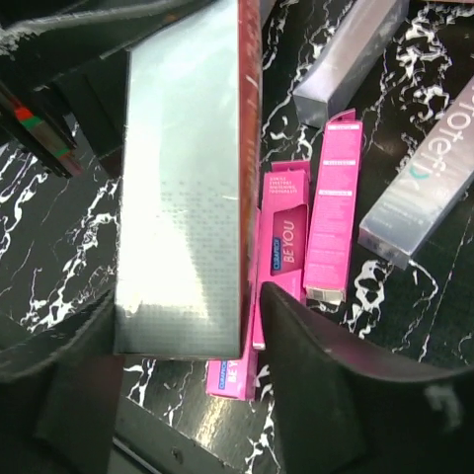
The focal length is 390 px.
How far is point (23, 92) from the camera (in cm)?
13.1
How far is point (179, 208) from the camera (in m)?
0.118
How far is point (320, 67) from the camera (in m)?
0.373
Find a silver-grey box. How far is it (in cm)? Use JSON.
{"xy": [462, 142], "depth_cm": 30.4}
